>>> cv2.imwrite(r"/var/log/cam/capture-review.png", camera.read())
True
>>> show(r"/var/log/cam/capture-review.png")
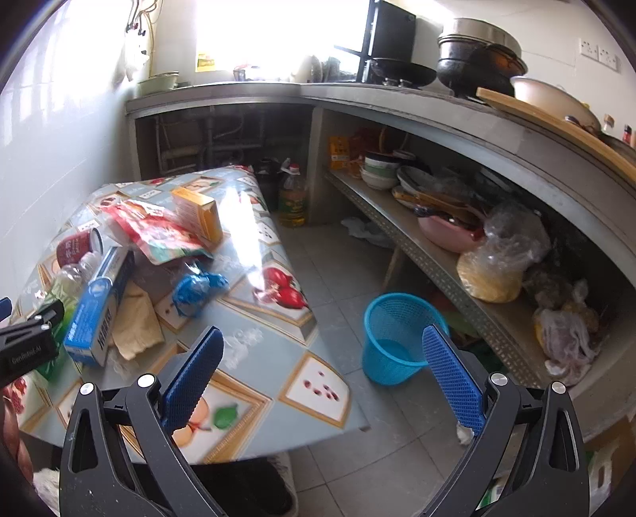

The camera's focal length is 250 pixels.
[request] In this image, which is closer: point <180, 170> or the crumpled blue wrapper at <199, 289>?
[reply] When point <180, 170> and the crumpled blue wrapper at <199, 289> are compared by distance to the camera, the closer is the crumpled blue wrapper at <199, 289>.
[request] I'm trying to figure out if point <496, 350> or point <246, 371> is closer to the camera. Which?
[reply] In this photo, of point <496, 350> and point <246, 371>, the one closer to the camera is point <246, 371>.
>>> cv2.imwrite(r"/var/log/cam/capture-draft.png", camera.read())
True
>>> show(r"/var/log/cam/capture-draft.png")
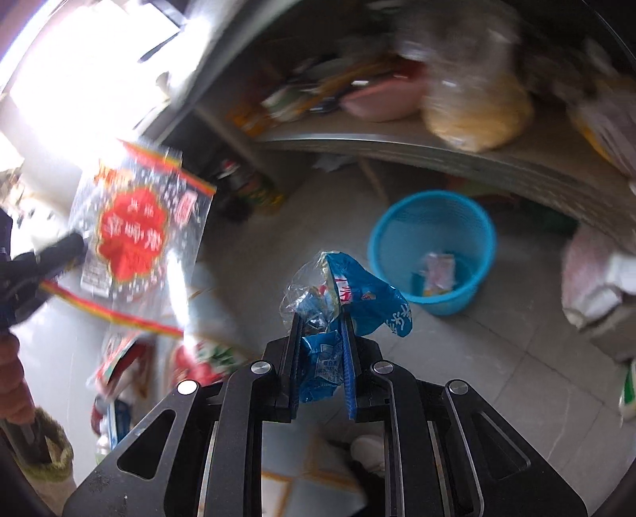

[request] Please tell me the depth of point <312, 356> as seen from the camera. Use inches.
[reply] Along the camera's viewing axis, point <312, 356> is 3.8 in out.
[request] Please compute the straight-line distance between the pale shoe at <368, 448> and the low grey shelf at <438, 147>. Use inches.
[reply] The distance from the pale shoe at <368, 448> to the low grey shelf at <438, 147> is 24.3 in.
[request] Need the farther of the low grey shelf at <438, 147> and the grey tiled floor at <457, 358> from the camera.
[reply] Of the low grey shelf at <438, 147> and the grey tiled floor at <457, 358>, the camera is farther from the grey tiled floor.
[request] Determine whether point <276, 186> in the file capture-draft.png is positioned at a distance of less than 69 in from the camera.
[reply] Yes.
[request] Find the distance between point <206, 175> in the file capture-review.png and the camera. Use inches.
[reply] The range from the camera to point <206, 175> in the file capture-review.png is 25.6 in.
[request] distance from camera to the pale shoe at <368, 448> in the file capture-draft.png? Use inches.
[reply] Measured from the camera, the pale shoe at <368, 448> in the file capture-draft.png is 17.0 in away.
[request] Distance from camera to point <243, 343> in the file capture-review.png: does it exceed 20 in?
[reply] No.
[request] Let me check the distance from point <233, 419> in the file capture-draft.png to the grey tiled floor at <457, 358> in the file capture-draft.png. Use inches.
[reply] The segment joining point <233, 419> in the file capture-draft.png and the grey tiled floor at <457, 358> in the file capture-draft.png has a length of 22.3 in.
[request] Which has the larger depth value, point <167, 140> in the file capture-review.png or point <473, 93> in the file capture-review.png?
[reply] Seen from the camera, of point <167, 140> in the file capture-review.png and point <473, 93> in the file capture-review.png the further one is point <167, 140> in the file capture-review.png.
